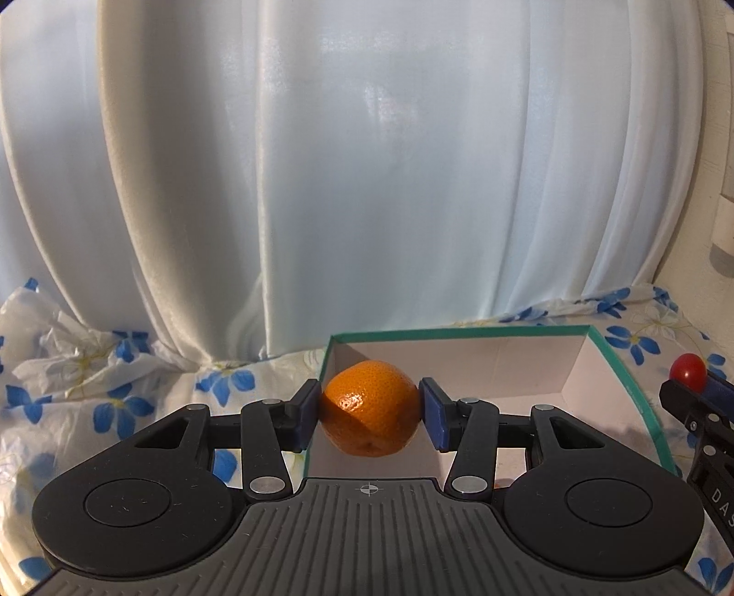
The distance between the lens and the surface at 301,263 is 365 mm.
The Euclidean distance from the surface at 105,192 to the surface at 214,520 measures 401 mm.
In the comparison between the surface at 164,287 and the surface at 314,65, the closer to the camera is the surface at 314,65.
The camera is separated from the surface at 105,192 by 292 mm.
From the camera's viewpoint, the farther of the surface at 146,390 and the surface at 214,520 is the surface at 146,390.
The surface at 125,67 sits 199 mm from the camera.
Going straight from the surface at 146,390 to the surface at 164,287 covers 154 mm.
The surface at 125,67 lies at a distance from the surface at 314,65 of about 183 mm.
